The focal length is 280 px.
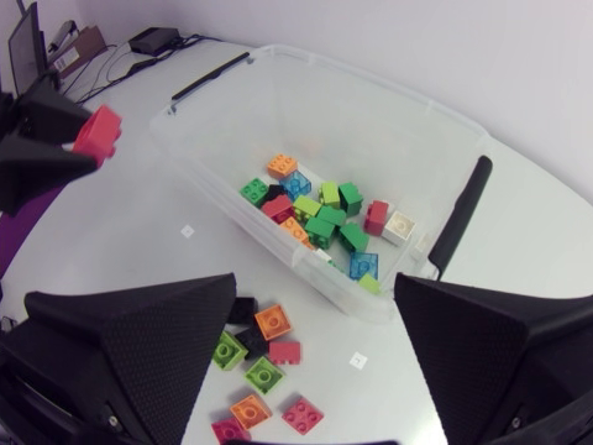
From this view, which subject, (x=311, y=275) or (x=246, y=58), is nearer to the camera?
(x=311, y=275)

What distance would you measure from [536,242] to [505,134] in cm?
22.9

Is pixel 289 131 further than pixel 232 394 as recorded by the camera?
Yes

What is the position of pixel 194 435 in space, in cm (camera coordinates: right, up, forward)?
(-12.6, -25.3, 24.6)

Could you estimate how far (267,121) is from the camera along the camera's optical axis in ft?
1.19

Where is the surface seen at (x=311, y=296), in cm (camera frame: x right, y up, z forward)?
(1.7, -8.7, 32.3)

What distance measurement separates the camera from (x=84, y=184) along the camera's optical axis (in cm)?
46.9

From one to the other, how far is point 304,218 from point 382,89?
0.580 feet

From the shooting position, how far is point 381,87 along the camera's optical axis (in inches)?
9.53

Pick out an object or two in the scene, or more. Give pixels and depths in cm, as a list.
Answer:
- container (342, 92): 27.7 cm

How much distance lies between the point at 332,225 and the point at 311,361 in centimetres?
15.9

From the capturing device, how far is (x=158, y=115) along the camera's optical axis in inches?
9.67

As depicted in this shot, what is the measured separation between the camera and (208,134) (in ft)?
0.99

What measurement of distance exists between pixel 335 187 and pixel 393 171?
3.18 inches

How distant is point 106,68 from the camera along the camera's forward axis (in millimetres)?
799

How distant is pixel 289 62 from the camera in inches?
11.61

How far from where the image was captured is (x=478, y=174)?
0.547ft

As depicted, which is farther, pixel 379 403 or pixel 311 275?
pixel 379 403
